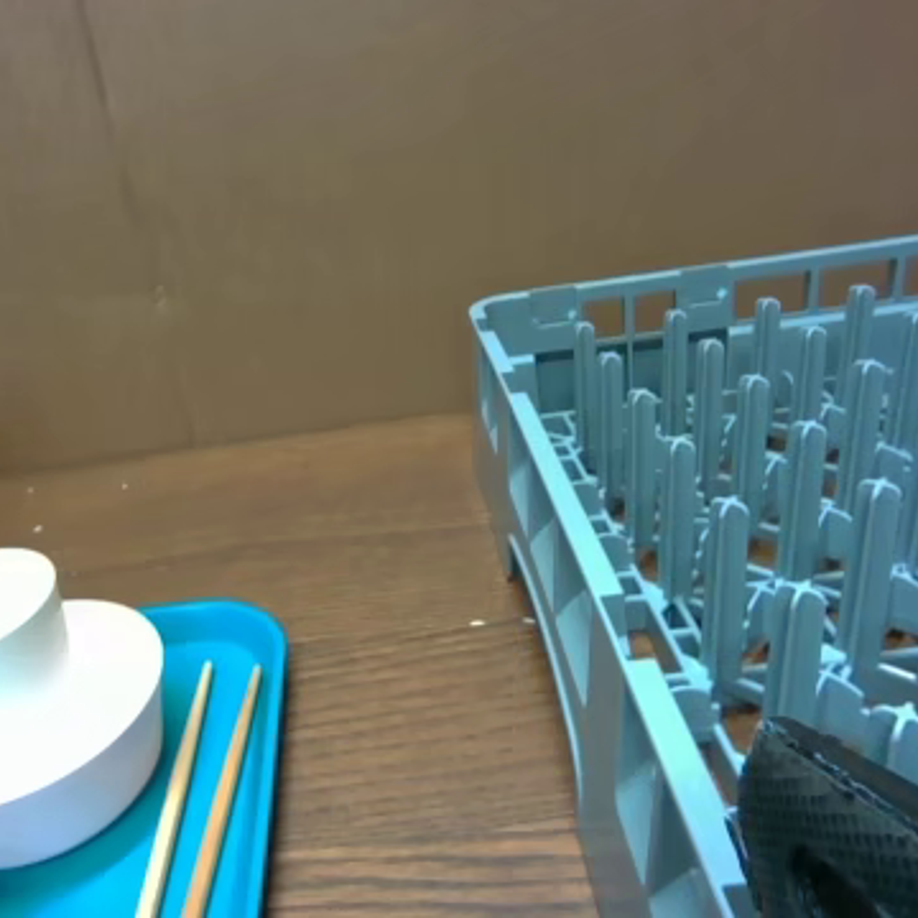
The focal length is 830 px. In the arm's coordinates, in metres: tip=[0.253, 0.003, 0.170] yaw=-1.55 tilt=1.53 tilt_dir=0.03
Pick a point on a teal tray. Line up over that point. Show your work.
Teal tray: pixel (228, 633)
Spot straight below the gripper: below the image
Gap right in the image ≈ -0.088 m
Gap up in the image ≈ 0.258 m
Image right, in the arm's axes = (cos(yaw), sin(yaw)) = (cos(-1.55), sin(-1.55)) = (0.021, -1.000)
Image up, in the arm's axes = (-sin(yaw), cos(yaw)) = (1.000, 0.021)
Move = gap right × image right + gap up × image up = -0.088 × (0.021, -1.000) + 0.258 × (1.000, 0.021) = (0.256, 0.093) m
Goal = tip + move = (0.253, 0.003) + (0.256, 0.093) = (0.509, 0.096) m
Length of the move = √(0.256² + 0.093²) = 0.272 m
Lined up to begin with (within 0.02 m)? 0.272 ≥ 0.02, so no
